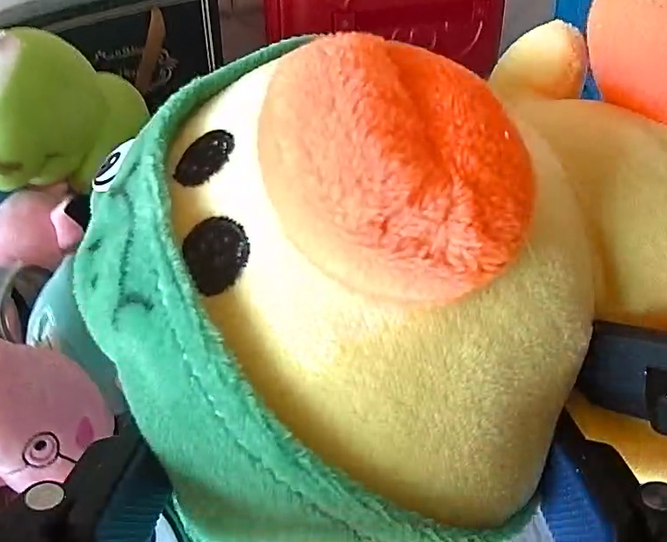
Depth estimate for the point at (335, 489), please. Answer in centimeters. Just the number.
8.4

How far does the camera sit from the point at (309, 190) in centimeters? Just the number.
8.1

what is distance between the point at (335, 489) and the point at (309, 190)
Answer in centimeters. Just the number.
4.8

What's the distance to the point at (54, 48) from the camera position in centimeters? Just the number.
36.4

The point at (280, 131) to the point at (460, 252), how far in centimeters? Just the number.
3.4

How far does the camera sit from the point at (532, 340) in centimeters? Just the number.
9.2

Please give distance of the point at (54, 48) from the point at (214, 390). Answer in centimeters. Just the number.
39.5

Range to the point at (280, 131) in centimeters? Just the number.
8.3

